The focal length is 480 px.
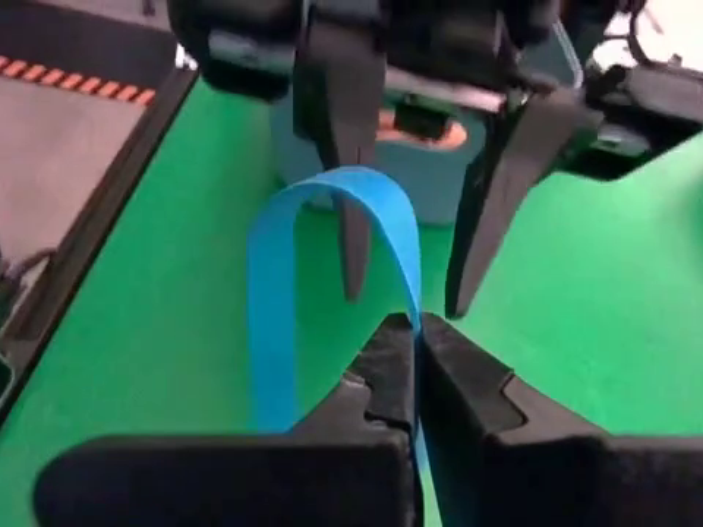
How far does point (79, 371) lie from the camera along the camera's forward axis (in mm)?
242

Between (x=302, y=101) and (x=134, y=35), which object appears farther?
(x=134, y=35)

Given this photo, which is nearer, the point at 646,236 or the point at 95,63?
the point at 646,236

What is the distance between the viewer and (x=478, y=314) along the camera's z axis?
0.303 m

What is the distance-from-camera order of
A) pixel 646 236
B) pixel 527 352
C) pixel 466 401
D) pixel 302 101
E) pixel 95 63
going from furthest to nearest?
pixel 95 63
pixel 646 236
pixel 527 352
pixel 302 101
pixel 466 401

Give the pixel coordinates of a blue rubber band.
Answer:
(286, 293)

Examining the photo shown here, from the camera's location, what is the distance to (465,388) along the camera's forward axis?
0.230ft

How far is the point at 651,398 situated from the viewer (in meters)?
0.284

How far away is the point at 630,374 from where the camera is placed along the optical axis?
292mm

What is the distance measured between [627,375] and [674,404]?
0.031 m

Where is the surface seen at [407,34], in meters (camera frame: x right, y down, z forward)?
(0.019, -0.077, 0.160)

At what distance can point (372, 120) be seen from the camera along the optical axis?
15.4 centimetres

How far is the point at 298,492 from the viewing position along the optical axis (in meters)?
0.036

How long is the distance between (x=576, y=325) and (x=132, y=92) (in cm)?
169.3

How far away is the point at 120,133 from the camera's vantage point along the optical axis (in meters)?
1.499

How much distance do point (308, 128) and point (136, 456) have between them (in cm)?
14.7

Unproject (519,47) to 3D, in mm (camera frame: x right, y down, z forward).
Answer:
(60, -78, 169)
